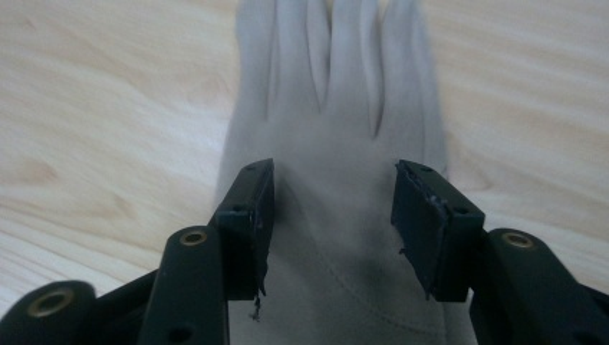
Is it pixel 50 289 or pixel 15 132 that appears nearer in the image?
pixel 50 289

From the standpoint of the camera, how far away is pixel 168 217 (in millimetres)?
122

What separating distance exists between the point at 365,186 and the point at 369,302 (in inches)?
1.33

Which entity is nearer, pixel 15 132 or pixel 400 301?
pixel 400 301

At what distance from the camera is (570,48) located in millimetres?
150

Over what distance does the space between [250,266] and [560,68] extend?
0.167 m

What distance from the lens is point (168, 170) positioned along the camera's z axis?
129 millimetres

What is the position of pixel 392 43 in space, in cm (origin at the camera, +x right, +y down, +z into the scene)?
(4.0, -5.7, 13.9)

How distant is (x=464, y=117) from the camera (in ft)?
0.446

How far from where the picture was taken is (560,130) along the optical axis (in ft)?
0.435

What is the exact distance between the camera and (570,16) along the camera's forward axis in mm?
158

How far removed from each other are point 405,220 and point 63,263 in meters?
0.123

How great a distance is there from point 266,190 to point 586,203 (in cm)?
12.5

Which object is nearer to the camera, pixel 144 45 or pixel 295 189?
pixel 295 189

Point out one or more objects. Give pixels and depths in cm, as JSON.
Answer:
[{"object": "glove", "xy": [333, 108], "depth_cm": 11.1}]

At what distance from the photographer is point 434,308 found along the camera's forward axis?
8.7 centimetres

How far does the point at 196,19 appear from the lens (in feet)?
0.538

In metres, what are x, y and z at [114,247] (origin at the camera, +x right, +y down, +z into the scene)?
(-0.072, 0.029, 0.118)
